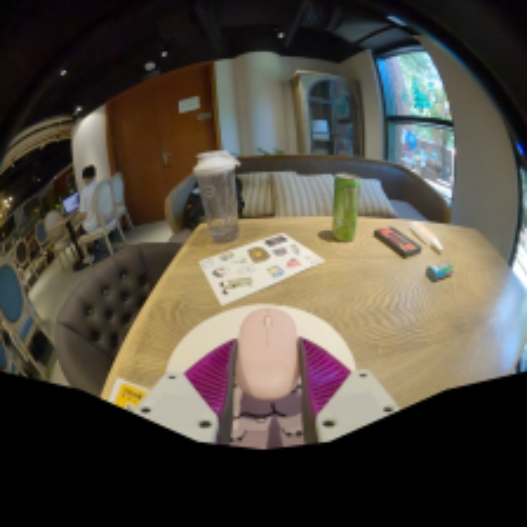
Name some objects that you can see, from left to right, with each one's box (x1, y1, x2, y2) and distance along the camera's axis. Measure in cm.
1. yellow and white card: [111, 379, 148, 409]; 18.0 cm
2. white round mat: [167, 303, 355, 372]; 27.8 cm
3. clear plastic shaker bottle: [193, 151, 240, 242]; 39.7 cm
4. white sticker sheet: [200, 233, 325, 306]; 39.2 cm
5. striped cushion: [238, 172, 296, 219]; 129.6 cm
6. striped cushion: [273, 174, 398, 216]; 114.1 cm
7. wooden cabinet: [292, 71, 365, 155]; 188.7 cm
8. green drink can: [332, 174, 360, 242]; 38.5 cm
9. black and red box: [374, 228, 421, 256]; 42.4 cm
10. white pen: [409, 221, 442, 254]; 45.1 cm

